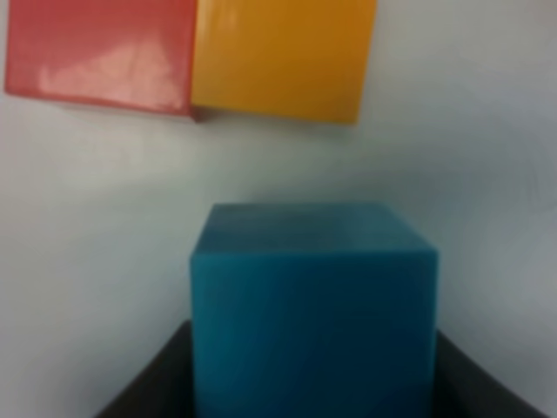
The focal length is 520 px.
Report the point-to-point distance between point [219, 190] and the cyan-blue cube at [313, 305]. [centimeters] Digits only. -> 8
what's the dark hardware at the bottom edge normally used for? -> It's normally used to grip and hold objects.
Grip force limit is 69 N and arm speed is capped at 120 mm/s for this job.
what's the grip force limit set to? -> The grip force limit is 69 N.
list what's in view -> red block, orange-yellow block, blue-teal block, dark gripper fingers, pale surface
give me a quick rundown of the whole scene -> A blue-teal block sits between the dark gripper fingers at the bottom, close to the camera. A red block and an orange-yellow block are side by side at the top left. The surface below is pale and mostly empty, and the image is a bit blurry.
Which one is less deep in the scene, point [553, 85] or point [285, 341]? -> point [285, 341]
